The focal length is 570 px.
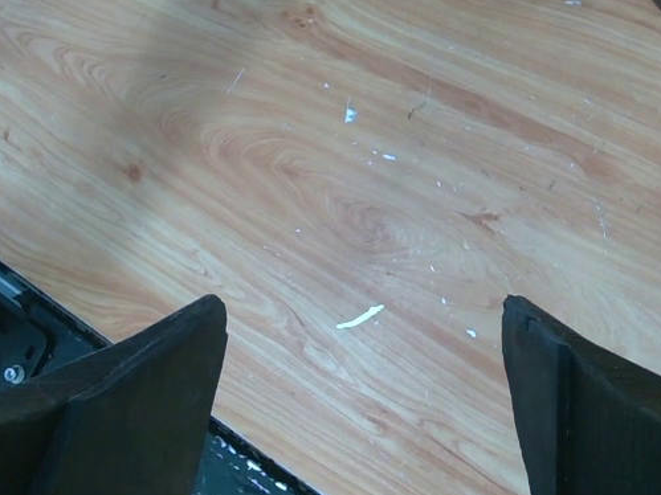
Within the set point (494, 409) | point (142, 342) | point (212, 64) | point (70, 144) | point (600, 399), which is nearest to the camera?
point (600, 399)

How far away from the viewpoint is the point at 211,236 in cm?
41.4

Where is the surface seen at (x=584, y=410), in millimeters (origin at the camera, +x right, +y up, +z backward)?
(39, -25, -85)

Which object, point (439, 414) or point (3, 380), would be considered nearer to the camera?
point (439, 414)

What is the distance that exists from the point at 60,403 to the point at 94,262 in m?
0.388

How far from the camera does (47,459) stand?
0.076 metres

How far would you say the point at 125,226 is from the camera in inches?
17.31

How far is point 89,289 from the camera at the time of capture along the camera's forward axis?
0.444 metres

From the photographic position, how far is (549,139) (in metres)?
0.340

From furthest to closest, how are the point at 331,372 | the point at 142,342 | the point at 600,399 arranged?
the point at 331,372 > the point at 142,342 > the point at 600,399

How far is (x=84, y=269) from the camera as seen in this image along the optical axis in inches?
17.64

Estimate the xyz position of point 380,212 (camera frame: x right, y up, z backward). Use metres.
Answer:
(0.034, 0.023, -0.372)

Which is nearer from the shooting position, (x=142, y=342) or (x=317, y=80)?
(x=142, y=342)

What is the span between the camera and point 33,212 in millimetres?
471

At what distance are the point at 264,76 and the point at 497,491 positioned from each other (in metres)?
0.316

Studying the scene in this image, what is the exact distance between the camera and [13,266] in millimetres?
471

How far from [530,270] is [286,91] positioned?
8.18 inches

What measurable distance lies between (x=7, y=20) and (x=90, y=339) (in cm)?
28.4

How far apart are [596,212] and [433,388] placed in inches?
5.73

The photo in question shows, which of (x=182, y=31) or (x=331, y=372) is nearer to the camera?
(x=331, y=372)

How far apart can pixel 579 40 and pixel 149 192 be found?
31.7cm

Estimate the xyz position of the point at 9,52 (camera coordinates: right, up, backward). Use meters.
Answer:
(-0.267, 0.164, -0.498)

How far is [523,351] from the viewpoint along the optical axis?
0.123 metres
